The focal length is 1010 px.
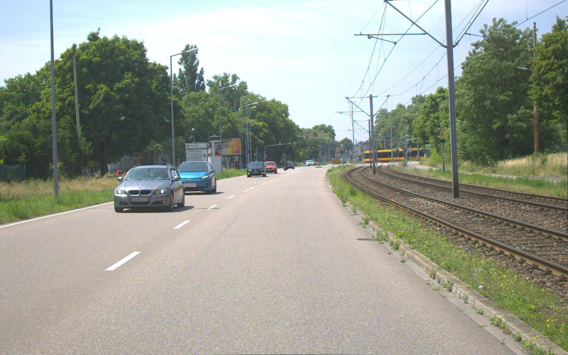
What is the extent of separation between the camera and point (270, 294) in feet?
37.5

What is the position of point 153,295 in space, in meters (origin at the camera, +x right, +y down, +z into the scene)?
(-1.43, 1.34, 11.24)

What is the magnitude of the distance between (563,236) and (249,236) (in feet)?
19.5

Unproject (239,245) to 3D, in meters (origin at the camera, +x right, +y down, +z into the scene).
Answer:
(-0.75, 1.26, 17.96)

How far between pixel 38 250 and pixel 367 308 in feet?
27.0

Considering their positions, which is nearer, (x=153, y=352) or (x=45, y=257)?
(x=153, y=352)

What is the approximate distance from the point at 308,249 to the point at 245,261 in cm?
226

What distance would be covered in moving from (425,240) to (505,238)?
2.22 metres

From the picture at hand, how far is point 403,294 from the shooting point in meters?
11.4

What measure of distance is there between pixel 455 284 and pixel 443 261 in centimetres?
219

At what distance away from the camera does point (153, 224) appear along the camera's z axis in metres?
23.2

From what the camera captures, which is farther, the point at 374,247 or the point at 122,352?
the point at 374,247

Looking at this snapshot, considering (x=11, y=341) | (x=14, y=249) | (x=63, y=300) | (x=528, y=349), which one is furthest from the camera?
(x=14, y=249)

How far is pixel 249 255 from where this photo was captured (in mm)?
16145

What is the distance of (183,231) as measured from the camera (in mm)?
21137

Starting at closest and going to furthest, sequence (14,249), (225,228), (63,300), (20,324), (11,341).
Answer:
(11,341) < (20,324) < (63,300) < (14,249) < (225,228)

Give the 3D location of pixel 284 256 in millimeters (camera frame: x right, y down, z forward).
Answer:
(40, 1298, 16143)

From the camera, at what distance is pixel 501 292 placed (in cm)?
1021

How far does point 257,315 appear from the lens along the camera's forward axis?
32.8 ft

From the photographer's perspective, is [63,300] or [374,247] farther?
[374,247]

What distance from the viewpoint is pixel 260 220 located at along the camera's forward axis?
2472 centimetres

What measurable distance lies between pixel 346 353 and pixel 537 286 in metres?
4.25

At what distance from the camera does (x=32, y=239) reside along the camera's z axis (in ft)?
62.9
